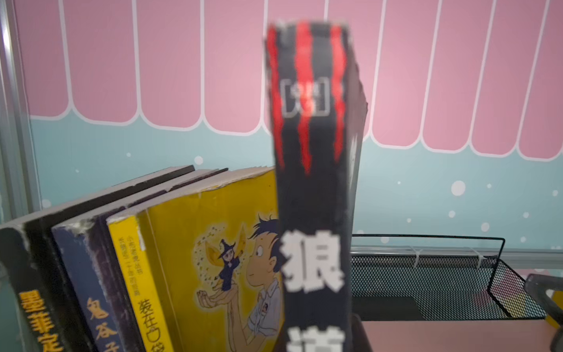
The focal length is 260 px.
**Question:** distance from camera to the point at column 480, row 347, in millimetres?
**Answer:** Close to 301 millimetres.

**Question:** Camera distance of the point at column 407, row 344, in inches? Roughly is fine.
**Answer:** It's roughly 12 inches from the lens.

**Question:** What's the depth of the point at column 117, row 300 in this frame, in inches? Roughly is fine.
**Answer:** I'd estimate 5 inches.

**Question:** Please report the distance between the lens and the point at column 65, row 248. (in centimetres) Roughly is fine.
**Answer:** Around 13 centimetres.

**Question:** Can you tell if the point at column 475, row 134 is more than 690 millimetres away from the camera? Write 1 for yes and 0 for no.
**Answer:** 0

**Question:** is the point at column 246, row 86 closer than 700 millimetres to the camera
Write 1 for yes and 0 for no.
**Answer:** 1

